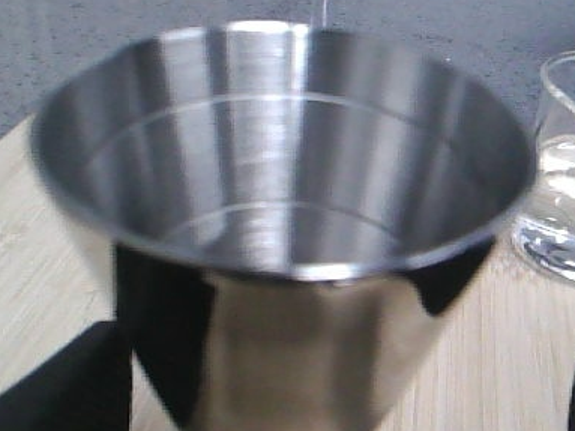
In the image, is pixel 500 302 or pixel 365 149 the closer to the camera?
pixel 365 149

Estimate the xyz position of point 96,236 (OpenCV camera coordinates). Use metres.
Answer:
(-0.015, 0.002, 0.060)

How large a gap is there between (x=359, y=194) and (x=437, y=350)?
0.390 feet

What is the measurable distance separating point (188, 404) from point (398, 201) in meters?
0.037

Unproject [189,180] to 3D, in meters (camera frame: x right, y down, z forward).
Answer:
(-0.012, -0.004, 0.094)

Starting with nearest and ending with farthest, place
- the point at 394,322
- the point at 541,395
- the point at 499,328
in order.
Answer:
1. the point at 394,322
2. the point at 541,395
3. the point at 499,328

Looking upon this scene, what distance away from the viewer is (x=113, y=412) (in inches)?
4.27

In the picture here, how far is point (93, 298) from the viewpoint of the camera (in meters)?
0.218

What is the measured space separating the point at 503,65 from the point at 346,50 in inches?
13.68

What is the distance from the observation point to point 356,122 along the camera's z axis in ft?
0.310

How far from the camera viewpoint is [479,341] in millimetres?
209

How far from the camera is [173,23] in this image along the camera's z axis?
43.3cm

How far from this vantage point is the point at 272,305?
0.187ft

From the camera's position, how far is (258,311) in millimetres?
58

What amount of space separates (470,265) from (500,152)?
20mm

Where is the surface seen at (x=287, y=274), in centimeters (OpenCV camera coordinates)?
(0.0, 0.4, 5.4)

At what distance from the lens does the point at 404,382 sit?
78mm

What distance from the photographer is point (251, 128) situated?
0.096 m

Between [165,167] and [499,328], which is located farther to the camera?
[499,328]

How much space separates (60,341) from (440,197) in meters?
0.143

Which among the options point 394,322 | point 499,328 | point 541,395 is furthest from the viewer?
point 499,328

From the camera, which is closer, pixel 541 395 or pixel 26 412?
pixel 26 412

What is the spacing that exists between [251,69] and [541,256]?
171 mm
